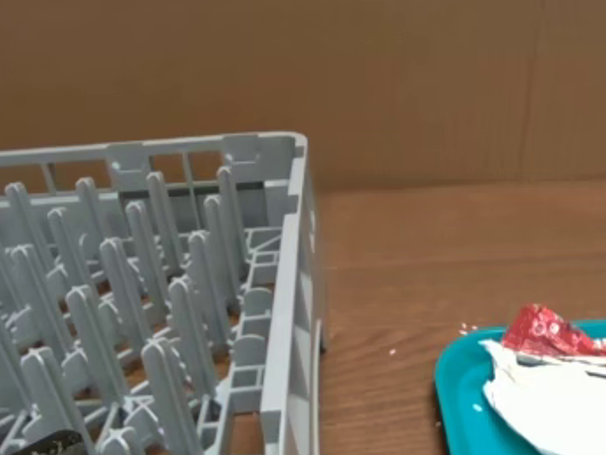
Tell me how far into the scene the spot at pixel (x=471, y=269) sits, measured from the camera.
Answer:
About 45.7 centimetres from the camera.
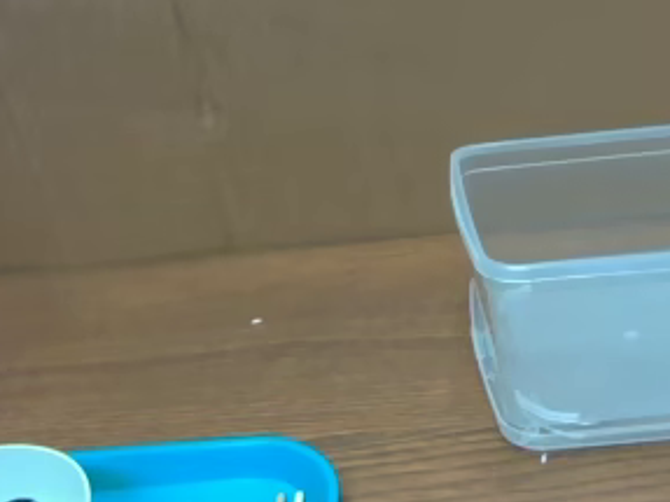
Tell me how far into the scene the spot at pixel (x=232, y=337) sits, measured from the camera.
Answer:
About 53.0 centimetres from the camera.
